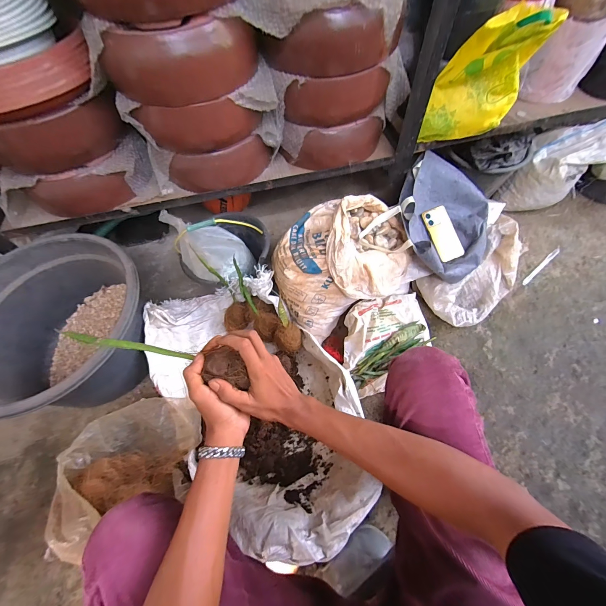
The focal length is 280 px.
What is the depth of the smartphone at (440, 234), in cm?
88.8
